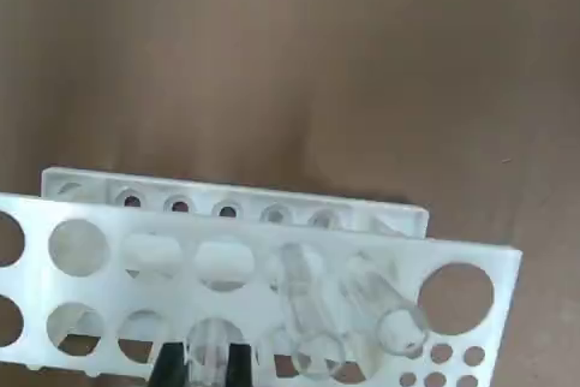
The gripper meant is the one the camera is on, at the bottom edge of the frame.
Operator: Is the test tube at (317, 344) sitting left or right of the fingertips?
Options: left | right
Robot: right
